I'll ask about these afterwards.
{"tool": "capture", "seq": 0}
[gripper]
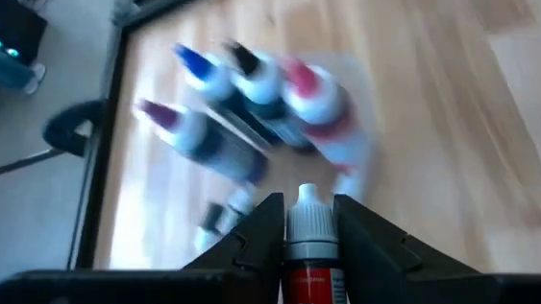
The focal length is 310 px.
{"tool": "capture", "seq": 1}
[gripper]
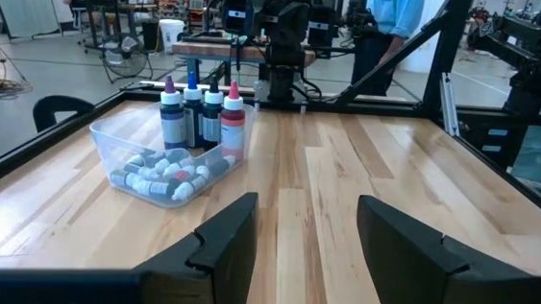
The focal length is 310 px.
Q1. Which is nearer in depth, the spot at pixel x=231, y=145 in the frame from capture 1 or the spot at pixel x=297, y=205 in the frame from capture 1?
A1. The spot at pixel x=297, y=205 in the frame from capture 1.

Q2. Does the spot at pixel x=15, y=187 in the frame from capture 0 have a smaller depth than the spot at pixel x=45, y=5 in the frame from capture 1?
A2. Yes.

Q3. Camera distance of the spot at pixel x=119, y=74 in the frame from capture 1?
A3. 395.7 cm.

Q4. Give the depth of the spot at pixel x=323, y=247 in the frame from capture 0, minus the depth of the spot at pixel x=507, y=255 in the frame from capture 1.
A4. -25.3 cm.

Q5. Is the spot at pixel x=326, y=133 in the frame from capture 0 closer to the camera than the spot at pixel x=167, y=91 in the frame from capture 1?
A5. Yes.

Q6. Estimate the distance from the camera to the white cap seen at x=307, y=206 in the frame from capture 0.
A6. 9.3 cm.

